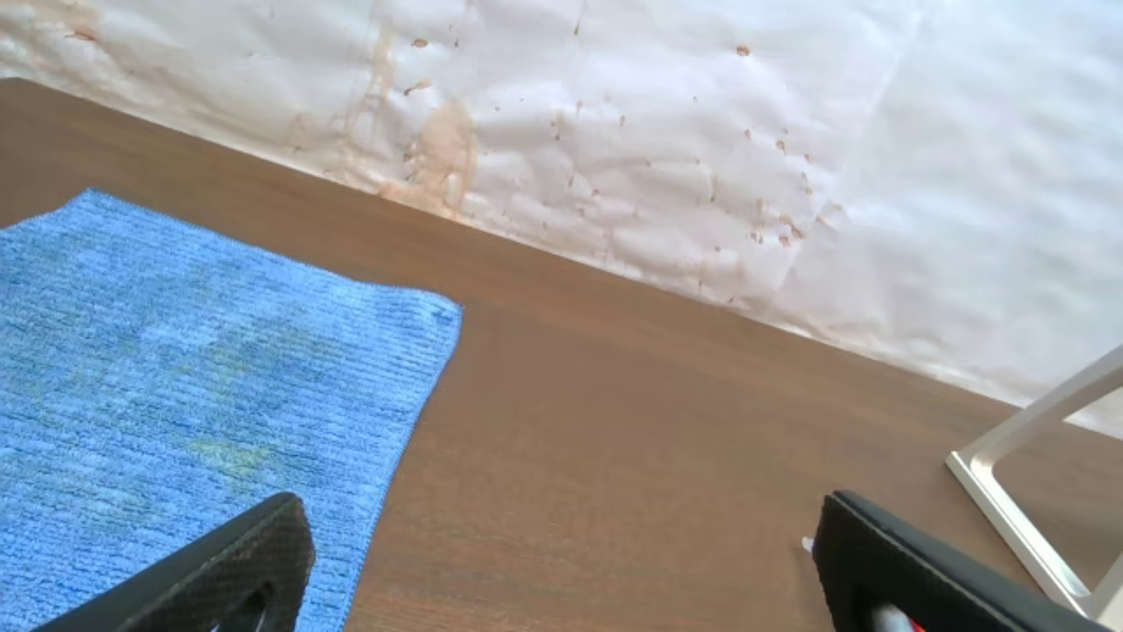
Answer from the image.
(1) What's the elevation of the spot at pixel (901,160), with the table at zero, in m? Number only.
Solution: 0.203
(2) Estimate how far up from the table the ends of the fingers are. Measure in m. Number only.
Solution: 0.170
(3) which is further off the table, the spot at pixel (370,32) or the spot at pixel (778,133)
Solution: spot at pixel (778,133)
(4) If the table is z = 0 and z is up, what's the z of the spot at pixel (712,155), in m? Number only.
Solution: 0.146
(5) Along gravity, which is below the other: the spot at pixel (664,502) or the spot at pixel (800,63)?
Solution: spot at pixel (664,502)
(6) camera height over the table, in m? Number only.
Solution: 0.246
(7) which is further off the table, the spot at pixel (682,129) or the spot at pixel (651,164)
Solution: spot at pixel (682,129)
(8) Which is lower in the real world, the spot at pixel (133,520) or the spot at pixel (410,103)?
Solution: spot at pixel (133,520)
